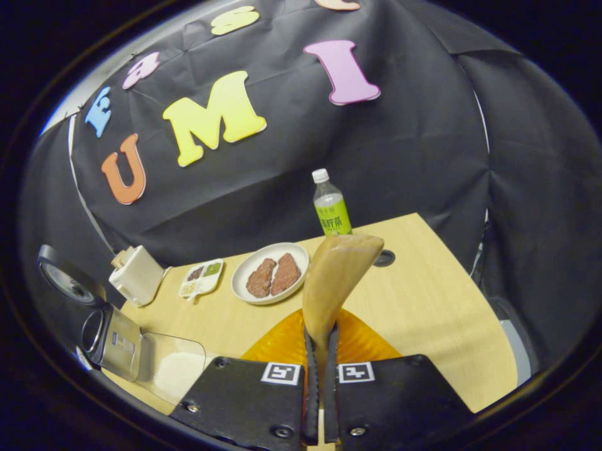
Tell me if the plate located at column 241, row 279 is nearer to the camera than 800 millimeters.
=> Yes.
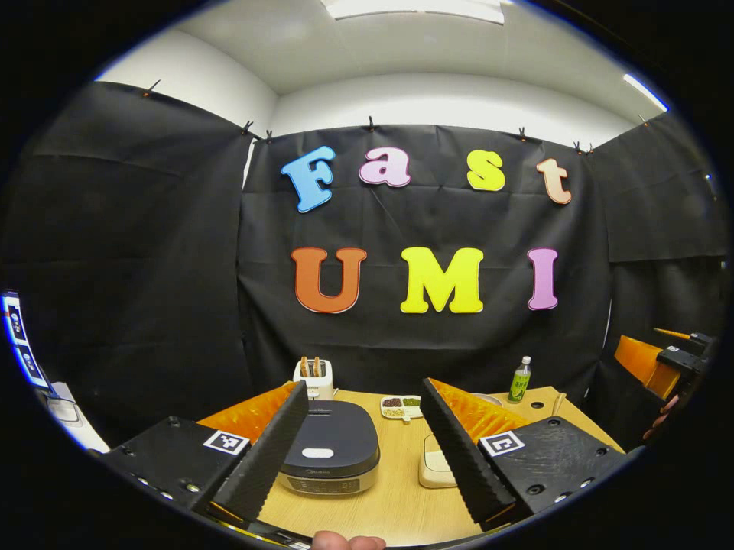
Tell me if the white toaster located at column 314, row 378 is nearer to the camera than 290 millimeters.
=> No.
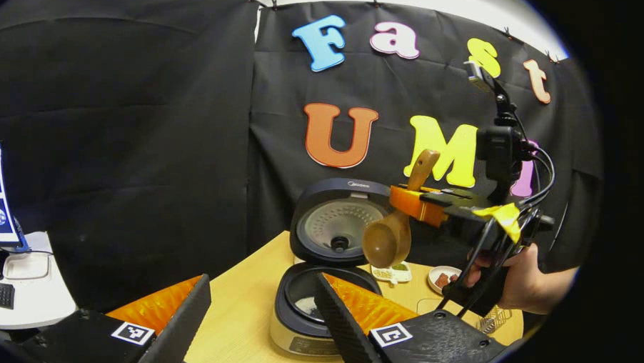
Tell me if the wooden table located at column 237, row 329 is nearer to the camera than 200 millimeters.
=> No.
